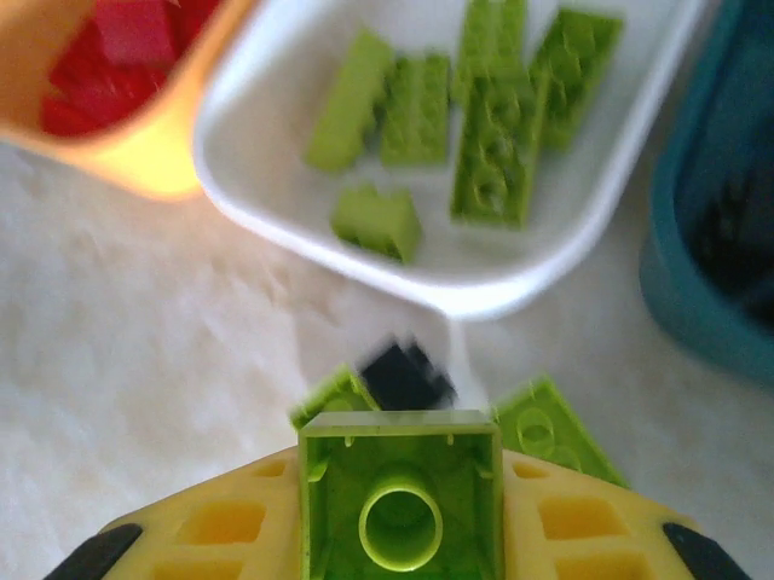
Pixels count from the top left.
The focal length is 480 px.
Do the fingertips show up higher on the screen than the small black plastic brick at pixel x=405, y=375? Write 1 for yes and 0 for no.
0
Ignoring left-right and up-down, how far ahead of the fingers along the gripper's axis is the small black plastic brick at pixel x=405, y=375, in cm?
7.6 centimetres
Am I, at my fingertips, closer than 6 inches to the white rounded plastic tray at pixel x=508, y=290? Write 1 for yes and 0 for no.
1
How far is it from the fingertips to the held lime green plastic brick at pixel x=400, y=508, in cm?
1.7 centimetres
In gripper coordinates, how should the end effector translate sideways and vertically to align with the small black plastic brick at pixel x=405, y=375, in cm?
0.6 centimetres right / 3.0 centimetres down
